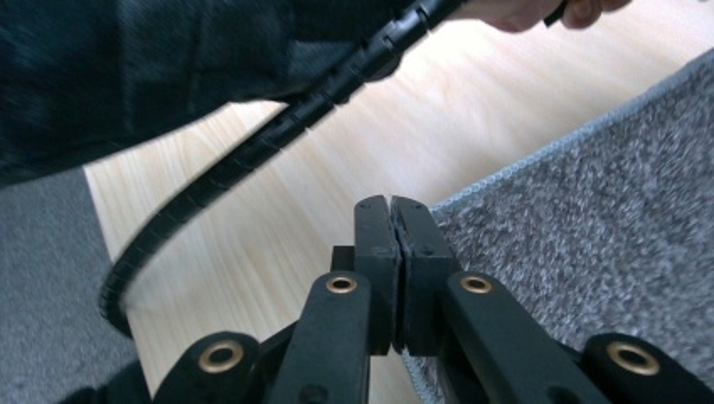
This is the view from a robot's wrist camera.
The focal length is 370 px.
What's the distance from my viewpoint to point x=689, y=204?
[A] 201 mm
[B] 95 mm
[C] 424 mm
A
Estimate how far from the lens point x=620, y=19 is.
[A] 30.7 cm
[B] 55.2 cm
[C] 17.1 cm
A
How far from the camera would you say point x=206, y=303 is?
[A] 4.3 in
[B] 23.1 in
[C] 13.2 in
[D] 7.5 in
D
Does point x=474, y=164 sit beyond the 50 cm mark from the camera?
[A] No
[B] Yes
A
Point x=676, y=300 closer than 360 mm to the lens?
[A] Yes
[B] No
A
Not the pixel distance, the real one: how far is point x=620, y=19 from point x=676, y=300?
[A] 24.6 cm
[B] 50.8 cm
A
